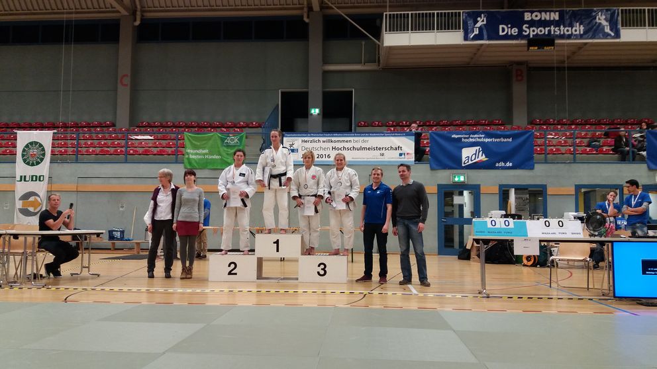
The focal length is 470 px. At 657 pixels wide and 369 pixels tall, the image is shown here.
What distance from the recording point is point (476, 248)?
13258 millimetres

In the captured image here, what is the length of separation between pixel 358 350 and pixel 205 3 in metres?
20.1

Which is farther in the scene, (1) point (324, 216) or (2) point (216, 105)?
(2) point (216, 105)

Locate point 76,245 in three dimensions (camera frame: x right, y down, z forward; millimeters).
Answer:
(-7596, 1827, 14266)

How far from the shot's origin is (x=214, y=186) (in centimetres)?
1517

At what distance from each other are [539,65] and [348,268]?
48.0 ft

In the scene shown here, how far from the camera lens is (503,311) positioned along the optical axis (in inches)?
219

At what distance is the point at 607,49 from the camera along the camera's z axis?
18156mm

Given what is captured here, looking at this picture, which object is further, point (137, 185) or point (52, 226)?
point (137, 185)

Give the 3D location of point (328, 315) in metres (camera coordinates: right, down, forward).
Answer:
(0.00, 1.44, 5.20)

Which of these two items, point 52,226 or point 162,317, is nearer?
point 162,317

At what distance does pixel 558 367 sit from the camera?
134 inches

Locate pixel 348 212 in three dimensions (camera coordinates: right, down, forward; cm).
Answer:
(35, 49, 820)

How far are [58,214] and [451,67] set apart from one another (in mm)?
16674

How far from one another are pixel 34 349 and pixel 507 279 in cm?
777

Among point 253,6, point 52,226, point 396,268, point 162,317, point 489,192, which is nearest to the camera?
point 162,317

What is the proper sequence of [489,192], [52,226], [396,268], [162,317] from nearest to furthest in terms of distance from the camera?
[162,317] < [52,226] < [396,268] < [489,192]

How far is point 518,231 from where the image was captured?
22.5ft

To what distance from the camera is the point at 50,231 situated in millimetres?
7582

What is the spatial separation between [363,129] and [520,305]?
15112 millimetres

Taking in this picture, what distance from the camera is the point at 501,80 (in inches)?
803

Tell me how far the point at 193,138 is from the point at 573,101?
15.8 metres

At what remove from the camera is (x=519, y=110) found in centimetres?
1992
